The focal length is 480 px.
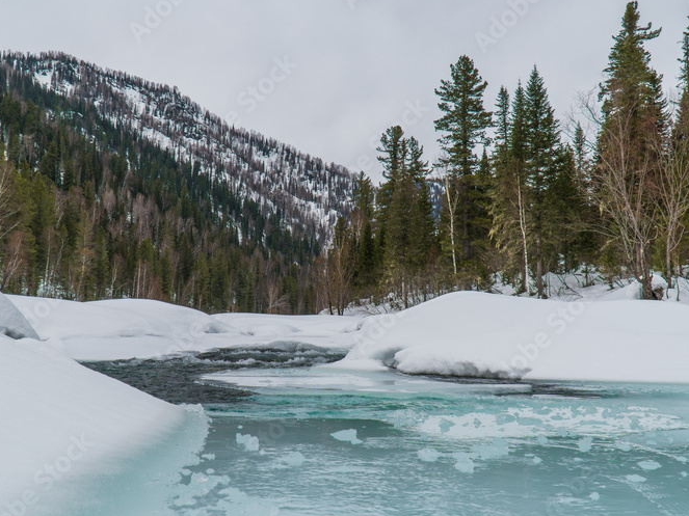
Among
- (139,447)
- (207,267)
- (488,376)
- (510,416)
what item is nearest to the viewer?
(139,447)

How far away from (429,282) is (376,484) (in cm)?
3276

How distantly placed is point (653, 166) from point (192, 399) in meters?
20.1

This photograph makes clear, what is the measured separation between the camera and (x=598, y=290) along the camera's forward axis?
27651 millimetres

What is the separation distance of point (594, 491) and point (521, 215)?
23.4 m

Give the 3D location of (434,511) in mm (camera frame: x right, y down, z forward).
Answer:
(566, 1631, 3093)

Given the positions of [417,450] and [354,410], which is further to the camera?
[354,410]

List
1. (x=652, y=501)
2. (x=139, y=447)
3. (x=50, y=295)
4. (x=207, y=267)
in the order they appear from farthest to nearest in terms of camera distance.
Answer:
(x=207, y=267)
(x=50, y=295)
(x=139, y=447)
(x=652, y=501)

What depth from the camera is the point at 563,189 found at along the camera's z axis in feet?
109

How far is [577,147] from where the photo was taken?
33620mm

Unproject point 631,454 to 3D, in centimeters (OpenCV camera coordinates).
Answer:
(265, 185, 472)

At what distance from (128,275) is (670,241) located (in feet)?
185

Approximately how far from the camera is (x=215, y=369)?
12.1 meters

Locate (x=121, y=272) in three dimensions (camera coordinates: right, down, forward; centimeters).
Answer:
(-2869, 187, 5821)

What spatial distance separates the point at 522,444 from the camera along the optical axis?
5.02 meters

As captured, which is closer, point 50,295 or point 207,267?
point 50,295

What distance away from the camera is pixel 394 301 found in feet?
132

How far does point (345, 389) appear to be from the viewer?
8.77 metres

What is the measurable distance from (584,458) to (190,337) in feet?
57.2

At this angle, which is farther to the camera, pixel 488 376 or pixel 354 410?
pixel 488 376

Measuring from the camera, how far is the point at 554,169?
34743 millimetres

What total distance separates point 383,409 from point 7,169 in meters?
35.4

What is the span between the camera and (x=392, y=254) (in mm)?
38838
